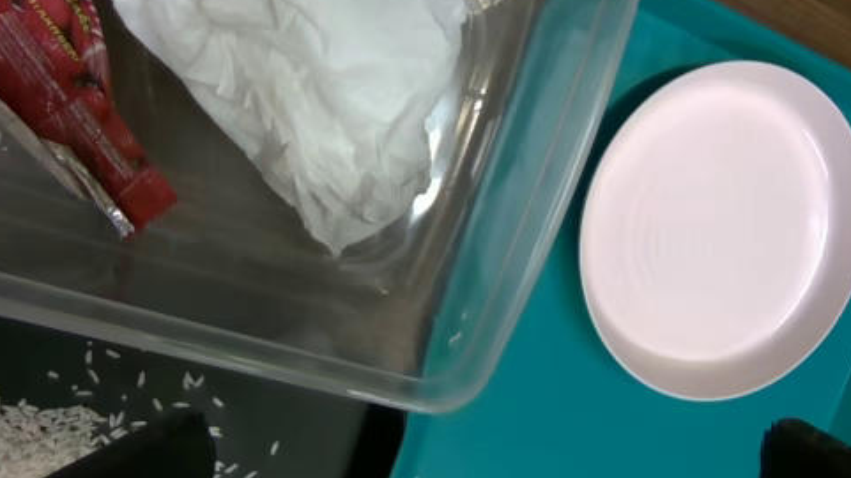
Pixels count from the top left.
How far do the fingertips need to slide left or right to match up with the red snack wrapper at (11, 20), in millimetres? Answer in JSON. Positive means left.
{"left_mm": 162}
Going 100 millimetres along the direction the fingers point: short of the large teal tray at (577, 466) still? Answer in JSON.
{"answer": true}
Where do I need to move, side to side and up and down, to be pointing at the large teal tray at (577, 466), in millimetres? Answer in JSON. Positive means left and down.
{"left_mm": -51, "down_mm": 194}
